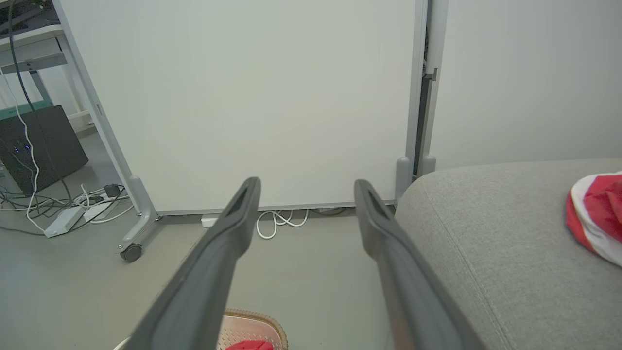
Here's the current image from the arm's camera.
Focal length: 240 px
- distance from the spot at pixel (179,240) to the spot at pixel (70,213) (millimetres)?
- 736 mm.
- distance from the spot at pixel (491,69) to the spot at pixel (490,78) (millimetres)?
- 25 mm.
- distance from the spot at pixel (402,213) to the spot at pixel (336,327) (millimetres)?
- 325 mm.
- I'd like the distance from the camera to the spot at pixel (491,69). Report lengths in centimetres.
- 63.6 cm.
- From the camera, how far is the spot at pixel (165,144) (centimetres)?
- 81.4 cm.
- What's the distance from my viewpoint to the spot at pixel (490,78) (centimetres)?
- 64.7 cm.
